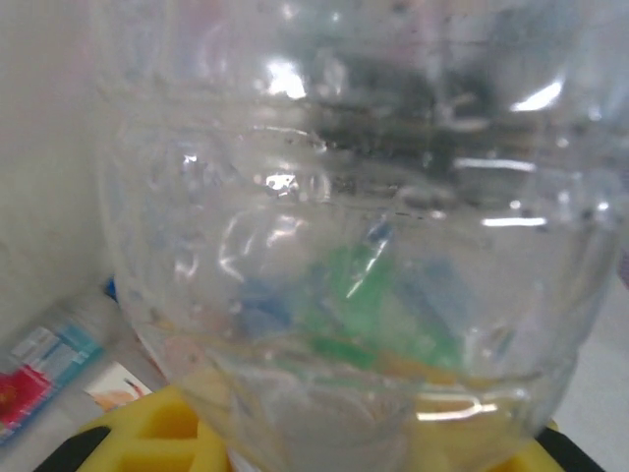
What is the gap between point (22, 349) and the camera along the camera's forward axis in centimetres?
26.3

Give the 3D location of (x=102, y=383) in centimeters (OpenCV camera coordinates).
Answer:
(-13.9, 9.9, 25.7)

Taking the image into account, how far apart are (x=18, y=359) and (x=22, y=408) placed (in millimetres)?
33

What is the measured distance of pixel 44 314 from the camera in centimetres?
27.8

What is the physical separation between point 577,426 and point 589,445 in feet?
0.07

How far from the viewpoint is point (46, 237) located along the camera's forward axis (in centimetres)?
25.2

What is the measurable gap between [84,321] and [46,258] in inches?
2.26

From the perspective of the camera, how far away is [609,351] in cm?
48.4

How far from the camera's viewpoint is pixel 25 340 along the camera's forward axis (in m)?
0.27

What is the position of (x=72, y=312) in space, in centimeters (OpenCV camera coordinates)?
(-17.8, 5.6, 28.7)

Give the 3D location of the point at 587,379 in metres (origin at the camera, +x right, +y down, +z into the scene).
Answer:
(0.330, 0.168, 0.453)

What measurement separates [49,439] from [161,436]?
303 millimetres

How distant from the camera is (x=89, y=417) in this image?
0.25 metres

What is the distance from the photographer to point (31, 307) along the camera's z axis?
0.881 ft

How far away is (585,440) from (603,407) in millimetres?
55

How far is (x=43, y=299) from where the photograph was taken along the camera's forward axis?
0.900 ft

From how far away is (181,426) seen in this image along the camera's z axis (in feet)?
0.21
